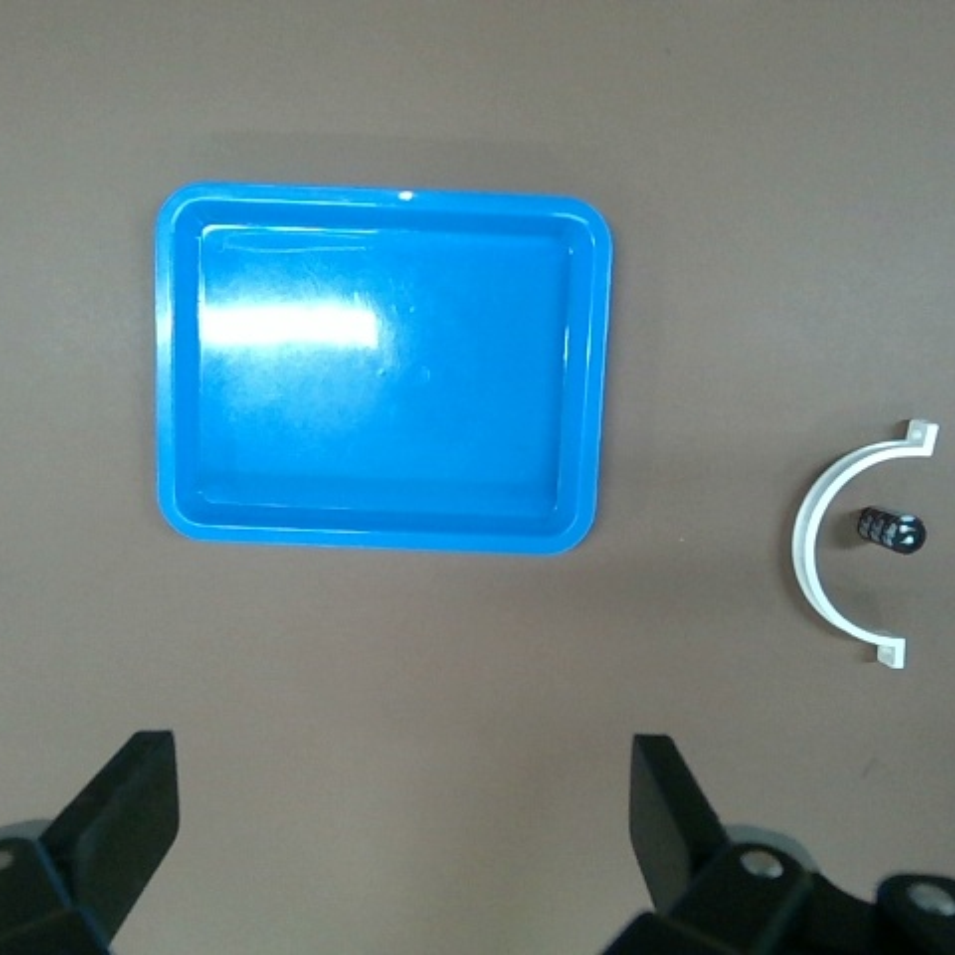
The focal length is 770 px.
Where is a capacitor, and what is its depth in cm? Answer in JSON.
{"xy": [898, 532], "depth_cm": 57.1}
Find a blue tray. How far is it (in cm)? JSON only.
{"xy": [381, 357], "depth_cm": 59.8}
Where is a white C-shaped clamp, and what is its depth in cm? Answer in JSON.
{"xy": [920, 432], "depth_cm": 59.2}
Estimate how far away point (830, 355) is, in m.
0.602
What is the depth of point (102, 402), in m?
0.601
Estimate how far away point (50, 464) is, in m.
0.607
